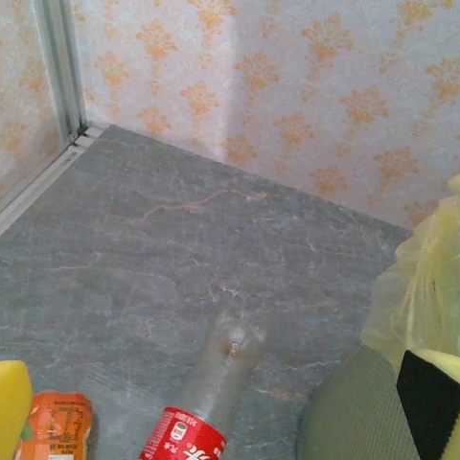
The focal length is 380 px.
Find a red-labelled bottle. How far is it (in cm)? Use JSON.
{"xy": [192, 430], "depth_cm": 30.4}
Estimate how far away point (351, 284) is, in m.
0.488
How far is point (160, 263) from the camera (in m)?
0.473
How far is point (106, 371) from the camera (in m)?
0.383
